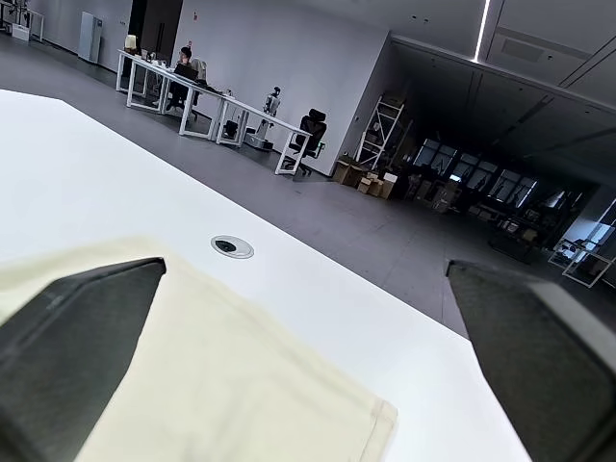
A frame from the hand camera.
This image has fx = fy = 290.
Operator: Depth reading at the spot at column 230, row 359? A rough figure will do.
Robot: roughly 23 centimeters
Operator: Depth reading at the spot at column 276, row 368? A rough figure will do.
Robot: roughly 24 centimeters
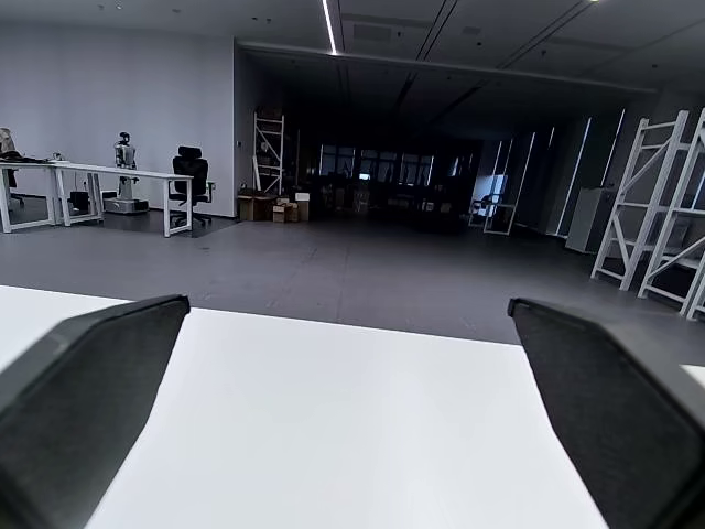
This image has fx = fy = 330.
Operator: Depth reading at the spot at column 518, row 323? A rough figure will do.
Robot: roughly 10 centimeters
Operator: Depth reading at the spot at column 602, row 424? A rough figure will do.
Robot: roughly 6 centimeters
